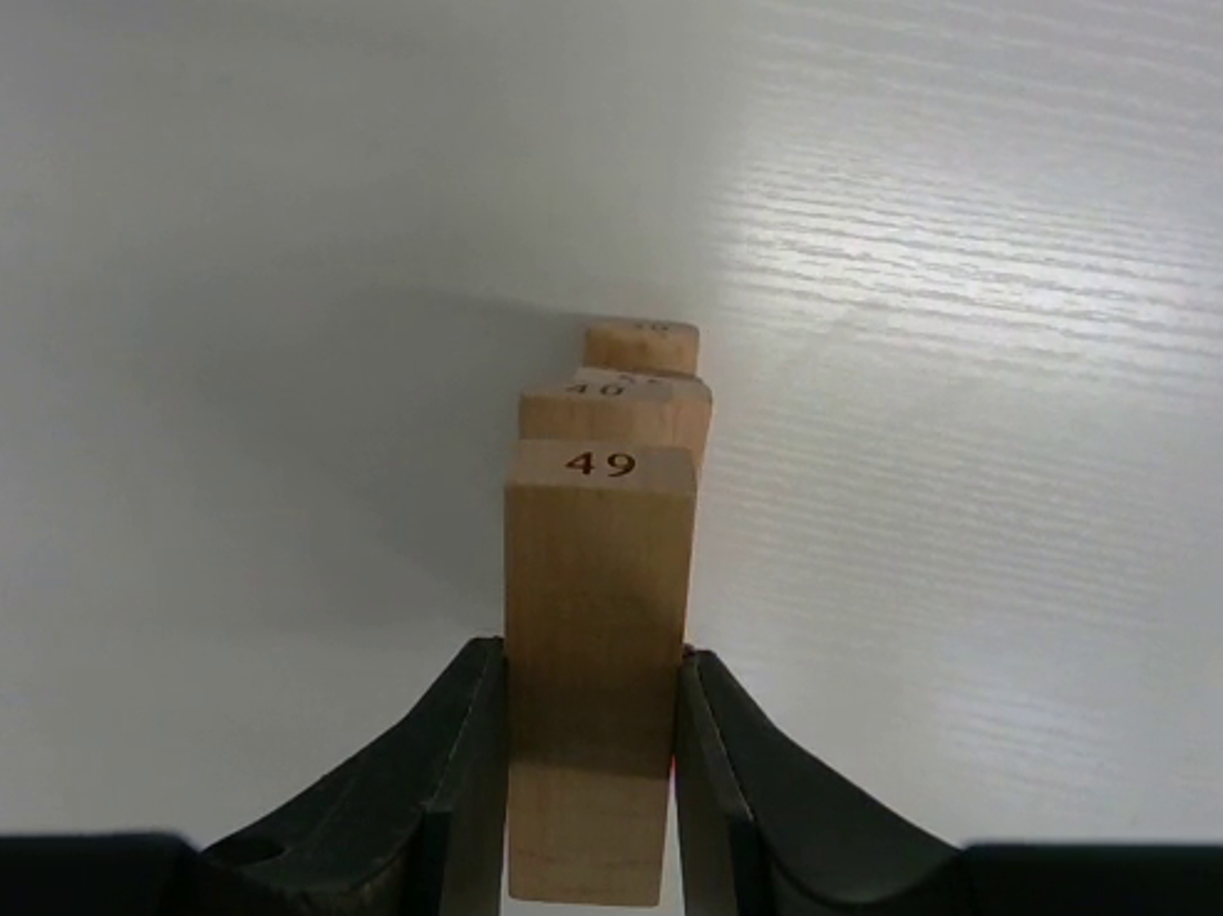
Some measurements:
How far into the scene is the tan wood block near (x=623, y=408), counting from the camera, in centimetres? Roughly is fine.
Approximately 16 centimetres.
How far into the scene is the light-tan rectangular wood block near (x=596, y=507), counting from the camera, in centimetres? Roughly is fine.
Approximately 12 centimetres.
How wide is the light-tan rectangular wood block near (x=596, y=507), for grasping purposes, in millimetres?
Approximately 22 millimetres.
